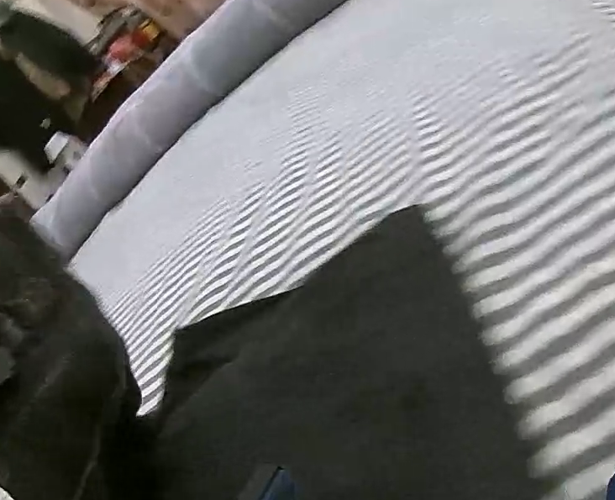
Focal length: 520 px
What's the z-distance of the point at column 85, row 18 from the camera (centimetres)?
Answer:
Roughly 308.2 centimetres.
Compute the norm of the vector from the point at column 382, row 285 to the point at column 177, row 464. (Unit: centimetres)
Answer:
They're about 19.1 centimetres apart.
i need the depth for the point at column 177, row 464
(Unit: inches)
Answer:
That's 13.3 inches.
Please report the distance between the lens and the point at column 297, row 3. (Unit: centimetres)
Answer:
Estimated at 97.6 centimetres.
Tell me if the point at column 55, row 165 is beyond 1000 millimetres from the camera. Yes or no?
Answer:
yes
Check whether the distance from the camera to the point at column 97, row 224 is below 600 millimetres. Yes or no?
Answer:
no
